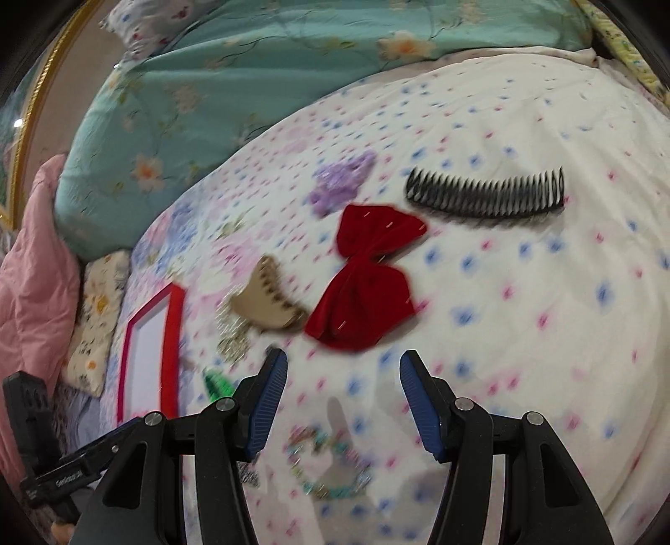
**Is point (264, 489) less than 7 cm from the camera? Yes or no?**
No.

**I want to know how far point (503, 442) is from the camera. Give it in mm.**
60 mm.

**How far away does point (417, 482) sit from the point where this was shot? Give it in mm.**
107 mm.

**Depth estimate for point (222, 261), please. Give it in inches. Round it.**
14 in.

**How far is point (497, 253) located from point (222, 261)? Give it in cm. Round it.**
34 cm.

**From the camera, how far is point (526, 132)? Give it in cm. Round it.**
16 cm.

